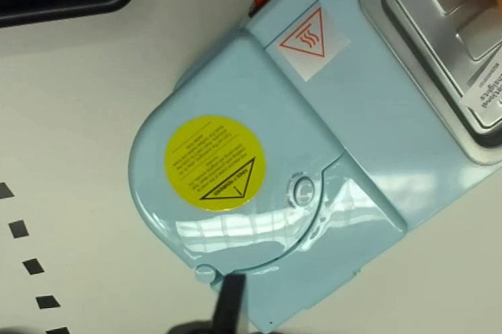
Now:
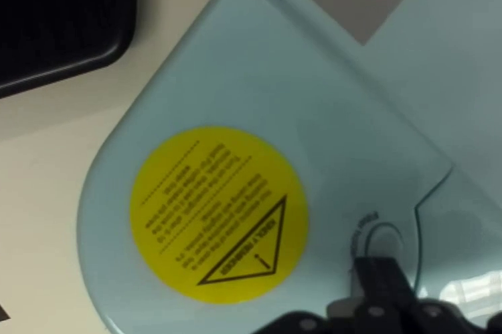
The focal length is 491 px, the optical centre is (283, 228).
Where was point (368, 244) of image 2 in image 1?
[295, 187]
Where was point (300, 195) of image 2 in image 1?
[262, 158]
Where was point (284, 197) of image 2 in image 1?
[253, 158]
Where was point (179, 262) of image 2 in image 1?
[190, 186]
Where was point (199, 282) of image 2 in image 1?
[201, 198]
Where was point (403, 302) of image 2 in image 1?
on the gripper
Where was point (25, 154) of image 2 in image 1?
[34, 69]
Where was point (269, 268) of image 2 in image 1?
[241, 194]
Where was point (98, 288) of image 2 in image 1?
[140, 196]
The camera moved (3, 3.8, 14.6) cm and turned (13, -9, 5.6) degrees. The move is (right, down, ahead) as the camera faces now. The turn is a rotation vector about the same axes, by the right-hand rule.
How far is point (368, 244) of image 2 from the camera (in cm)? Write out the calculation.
In image 1: (295, 187)
Lens distortion: small
Without the rotation = (295, 187) rotated by (-13, 9, -5.6) degrees = (375, 294)
Parallax in y = 294 - 244 = 50 px
Pixels from centre = 294 - 228 = 66 px
Depth = (focal length * move down - pixels from centre * move ahead) / parallax = (491 * 3.8 - 66 * 14.6) / 50 = (1865.8 - 963.6) / 50 = 902.2 / 50 = 18.0 cm
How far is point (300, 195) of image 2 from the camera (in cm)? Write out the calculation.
In image 1: (262, 158)
Lens distortion: small
Without the rotation = (262, 158) rotated by (-13, 9, -5.6) degrees = (338, 269)
Parallax in y = 269 - 195 = 74 px
Pixels from centre = 269 - 228 = 41 px
Depth = (focal length * move down - pixels from centre * move ahead) / parallax = (491 * 3.8 - 41 * 14.6) / 74 = (1865.8 - 598.6) / 74 = 1267.2 / 74 = 17.1 cm
